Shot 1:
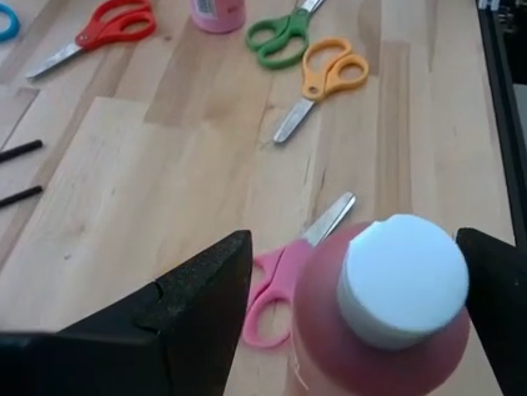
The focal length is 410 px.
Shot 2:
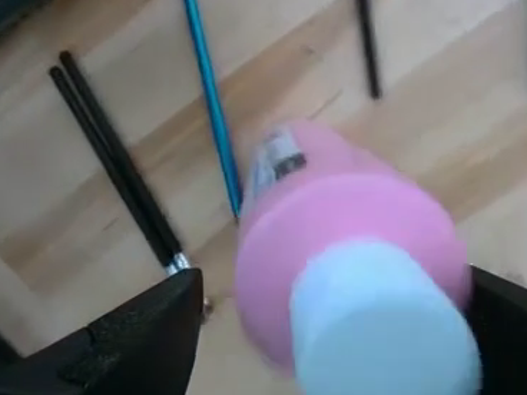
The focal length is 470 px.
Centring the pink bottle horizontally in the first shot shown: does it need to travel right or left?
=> left
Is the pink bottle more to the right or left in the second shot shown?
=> right
